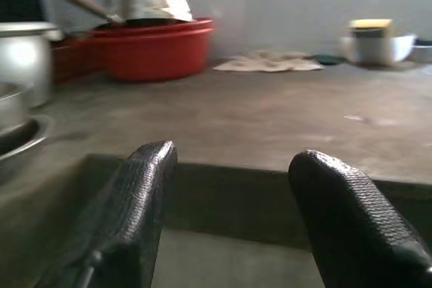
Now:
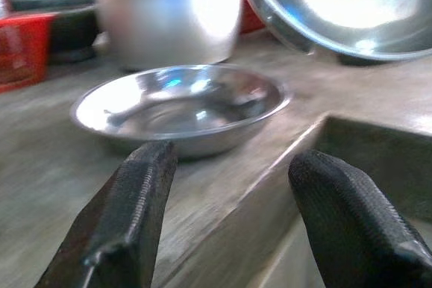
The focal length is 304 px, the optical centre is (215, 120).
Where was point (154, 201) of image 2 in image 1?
on the gripper
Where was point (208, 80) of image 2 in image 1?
out of view
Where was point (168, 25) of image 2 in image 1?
out of view
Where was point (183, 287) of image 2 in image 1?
out of view
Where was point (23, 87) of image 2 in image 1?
out of view
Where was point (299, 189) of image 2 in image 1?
on the gripper
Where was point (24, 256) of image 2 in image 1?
out of view
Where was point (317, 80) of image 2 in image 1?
[108, 119]
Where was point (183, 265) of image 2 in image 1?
out of view
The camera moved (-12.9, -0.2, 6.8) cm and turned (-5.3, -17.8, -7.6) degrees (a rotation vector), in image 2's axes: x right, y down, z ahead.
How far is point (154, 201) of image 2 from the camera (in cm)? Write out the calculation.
In image 1: it moves with the camera, so can't triangulate
Depth: about 7.0 cm
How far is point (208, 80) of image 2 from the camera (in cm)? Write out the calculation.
In image 1: out of view, so can't triangulate
Depth: about 29.6 cm
